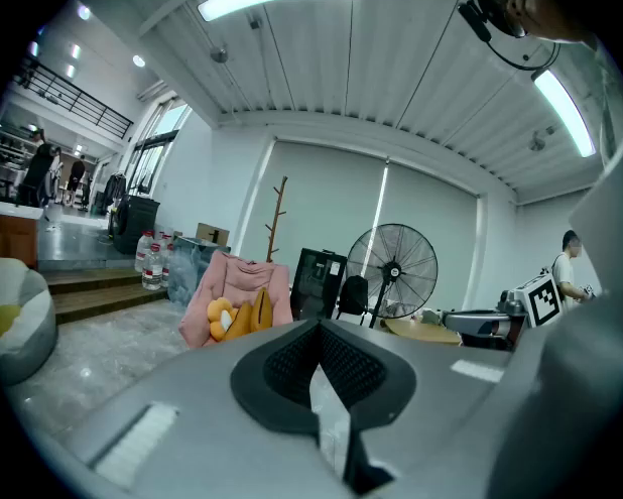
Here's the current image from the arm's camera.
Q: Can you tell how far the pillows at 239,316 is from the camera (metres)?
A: 0.856 metres.
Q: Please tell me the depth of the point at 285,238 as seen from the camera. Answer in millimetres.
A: 1966 millimetres.
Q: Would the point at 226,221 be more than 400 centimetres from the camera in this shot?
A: Nope.
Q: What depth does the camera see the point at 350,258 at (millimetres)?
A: 1236 millimetres.
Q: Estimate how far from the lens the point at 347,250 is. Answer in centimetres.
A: 189.7 centimetres.
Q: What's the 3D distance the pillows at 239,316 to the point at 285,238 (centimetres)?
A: 124.9 centimetres.
